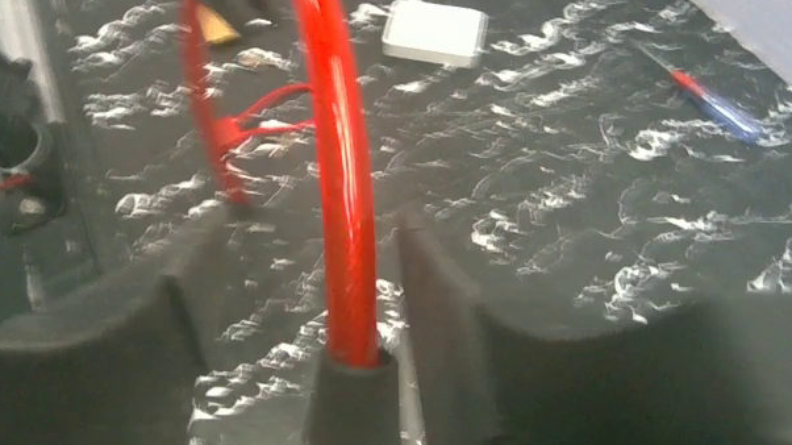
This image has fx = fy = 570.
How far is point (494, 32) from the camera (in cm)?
67.5
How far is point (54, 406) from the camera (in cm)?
5.3
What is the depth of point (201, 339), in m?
0.111
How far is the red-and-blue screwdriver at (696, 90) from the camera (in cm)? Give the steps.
True size ≈ 16.2 cm
Endpoints: (632, 41), (759, 139)
Size in the image = √((759 - 632)² + (139 - 41)²) = 160 px
Depth = focal length × true size / size in the image = 570 × 16.2 / 160 = 57.7 cm
